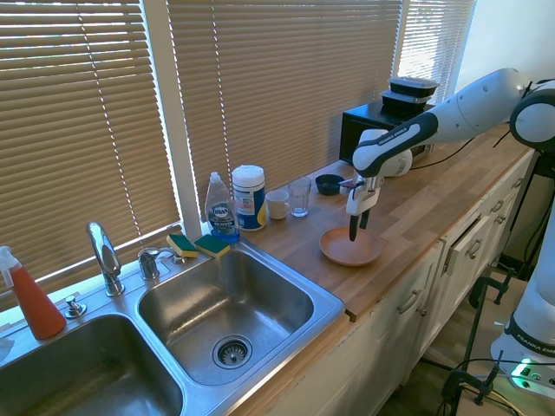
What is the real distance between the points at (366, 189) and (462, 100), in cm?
38.0
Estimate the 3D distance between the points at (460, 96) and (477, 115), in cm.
6.0
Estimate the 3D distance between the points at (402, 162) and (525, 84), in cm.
33.0
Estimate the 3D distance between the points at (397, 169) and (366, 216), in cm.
24.5
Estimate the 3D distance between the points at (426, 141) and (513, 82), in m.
0.198
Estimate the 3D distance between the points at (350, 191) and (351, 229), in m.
0.133
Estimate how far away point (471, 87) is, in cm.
73.5
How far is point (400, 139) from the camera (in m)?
0.841
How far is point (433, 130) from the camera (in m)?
0.786
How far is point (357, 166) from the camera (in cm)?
93.9
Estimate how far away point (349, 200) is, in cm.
103.4
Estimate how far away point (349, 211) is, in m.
1.038
